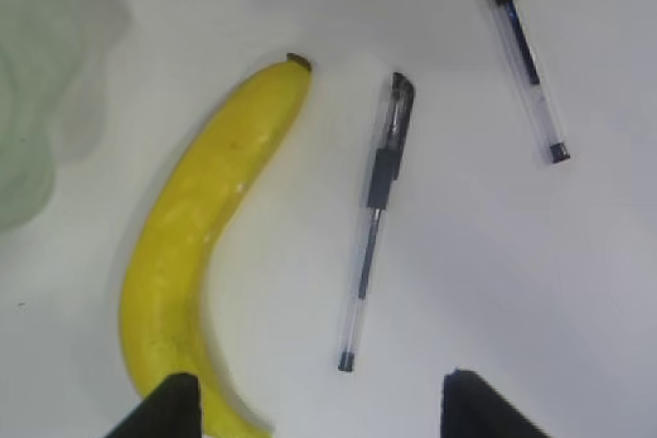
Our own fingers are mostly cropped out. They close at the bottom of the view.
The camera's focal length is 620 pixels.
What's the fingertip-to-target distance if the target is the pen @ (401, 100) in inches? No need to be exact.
The Euclidean distance from the gripper fingertips to the pen @ (401, 100) is 9 inches.
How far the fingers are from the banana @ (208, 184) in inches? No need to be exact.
From the end effector fingertips to the banana @ (208, 184) it is 8 inches.
